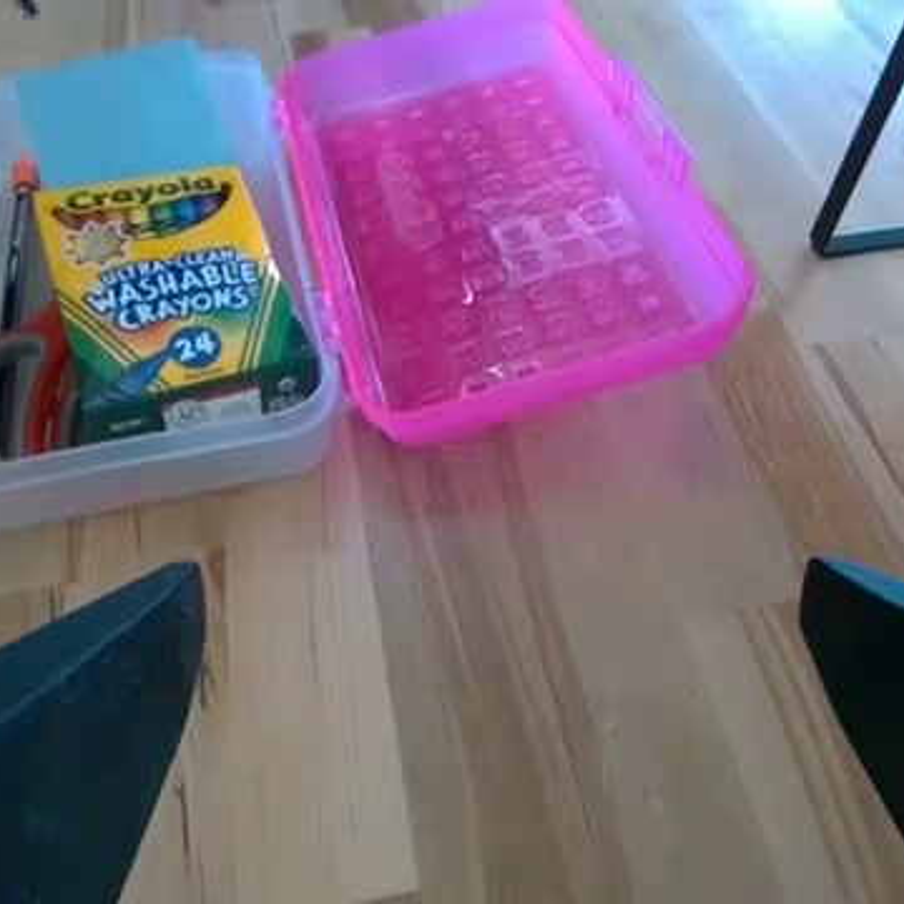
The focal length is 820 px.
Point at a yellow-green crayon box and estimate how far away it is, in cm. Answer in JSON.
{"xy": [189, 342], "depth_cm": 25.2}
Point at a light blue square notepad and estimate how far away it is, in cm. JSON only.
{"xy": [116, 109], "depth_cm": 30.6}
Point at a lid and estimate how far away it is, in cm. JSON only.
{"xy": [536, 272], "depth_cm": 32.4}
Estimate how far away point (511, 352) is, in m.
0.30
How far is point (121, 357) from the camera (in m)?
0.25
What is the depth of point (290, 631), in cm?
24.0
